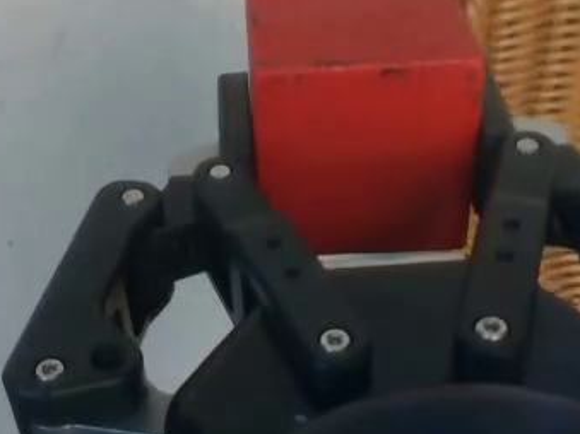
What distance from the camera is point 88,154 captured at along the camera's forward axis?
0.431 m

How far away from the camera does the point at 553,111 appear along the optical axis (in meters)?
0.427

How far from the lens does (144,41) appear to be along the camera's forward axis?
405mm

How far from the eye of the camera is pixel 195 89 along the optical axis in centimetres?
41.9

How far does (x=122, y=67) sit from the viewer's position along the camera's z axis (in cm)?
41.0

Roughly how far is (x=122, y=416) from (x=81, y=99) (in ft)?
0.941

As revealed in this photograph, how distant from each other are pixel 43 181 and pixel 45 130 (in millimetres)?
25

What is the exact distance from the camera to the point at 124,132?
427 millimetres

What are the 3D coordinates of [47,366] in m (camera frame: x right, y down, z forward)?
(-0.034, 0.021, 0.144)

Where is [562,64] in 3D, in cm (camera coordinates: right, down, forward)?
(10.5, -5.9, 41.5)

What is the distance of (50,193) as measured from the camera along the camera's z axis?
0.441 m

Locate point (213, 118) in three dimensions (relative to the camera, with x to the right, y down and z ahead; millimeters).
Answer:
(-32, -40, 427)

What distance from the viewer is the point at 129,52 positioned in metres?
0.407

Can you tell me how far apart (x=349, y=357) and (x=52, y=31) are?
297 mm

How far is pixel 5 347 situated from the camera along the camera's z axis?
0.489m
